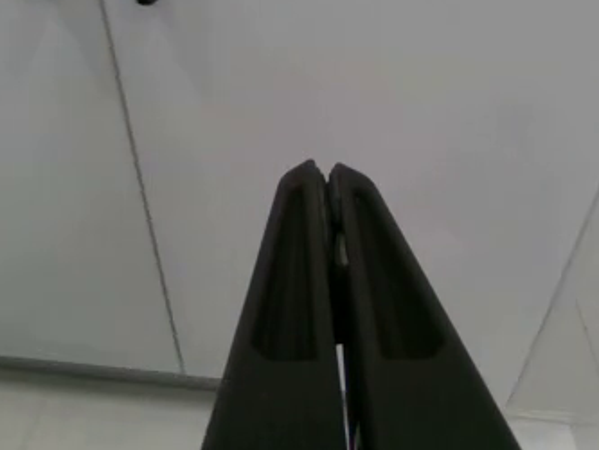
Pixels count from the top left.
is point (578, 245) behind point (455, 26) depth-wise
yep
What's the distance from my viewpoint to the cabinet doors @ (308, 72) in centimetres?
In camera coordinates, the cabinet doors @ (308, 72) has a depth of 42.0cm.
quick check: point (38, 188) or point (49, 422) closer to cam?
Of point (38, 188) and point (49, 422), the one in front from the camera's view is point (38, 188).
